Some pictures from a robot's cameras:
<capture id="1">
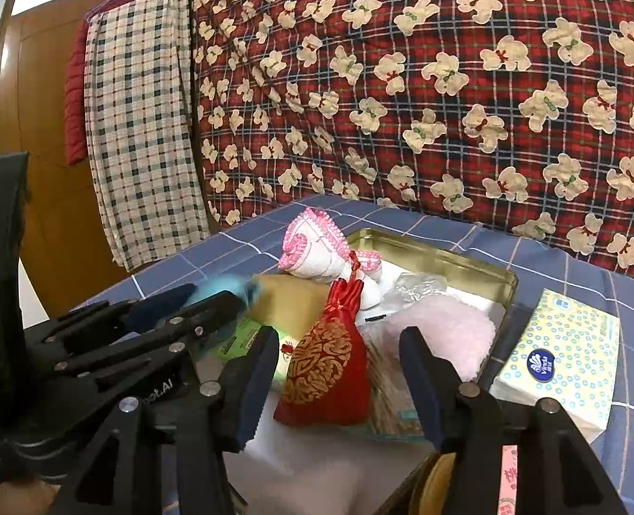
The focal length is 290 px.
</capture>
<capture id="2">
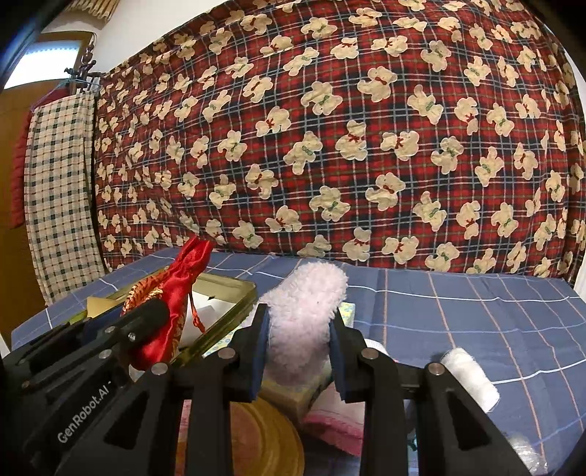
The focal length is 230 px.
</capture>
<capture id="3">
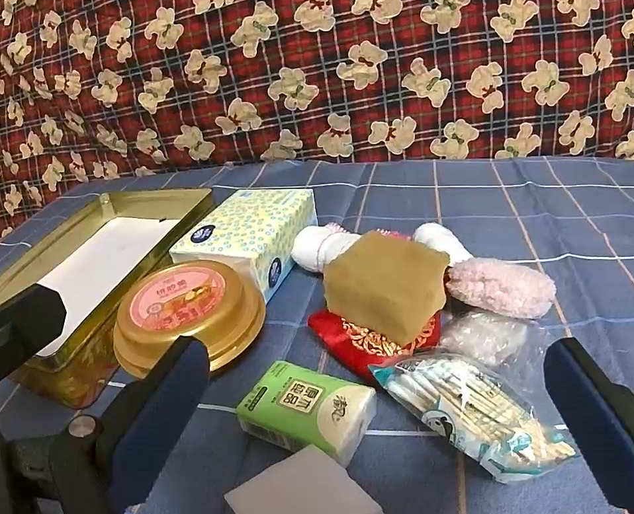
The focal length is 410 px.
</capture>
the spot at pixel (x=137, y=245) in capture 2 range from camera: 70cm
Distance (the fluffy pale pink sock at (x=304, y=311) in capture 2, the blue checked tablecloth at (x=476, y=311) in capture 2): 32cm
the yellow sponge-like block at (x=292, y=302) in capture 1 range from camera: 22cm
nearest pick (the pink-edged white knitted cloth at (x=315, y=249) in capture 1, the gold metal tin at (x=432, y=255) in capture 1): The pink-edged white knitted cloth
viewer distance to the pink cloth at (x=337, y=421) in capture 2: 11cm
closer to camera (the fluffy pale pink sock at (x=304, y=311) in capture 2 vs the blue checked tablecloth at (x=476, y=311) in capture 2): The fluffy pale pink sock
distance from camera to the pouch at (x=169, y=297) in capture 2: 13cm
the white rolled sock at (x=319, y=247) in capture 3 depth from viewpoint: 34cm
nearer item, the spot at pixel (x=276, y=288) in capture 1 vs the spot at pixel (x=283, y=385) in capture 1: The spot at pixel (x=283, y=385) in capture 1
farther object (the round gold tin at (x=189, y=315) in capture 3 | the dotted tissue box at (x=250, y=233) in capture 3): The dotted tissue box
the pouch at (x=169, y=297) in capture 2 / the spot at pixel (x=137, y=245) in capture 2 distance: 76cm
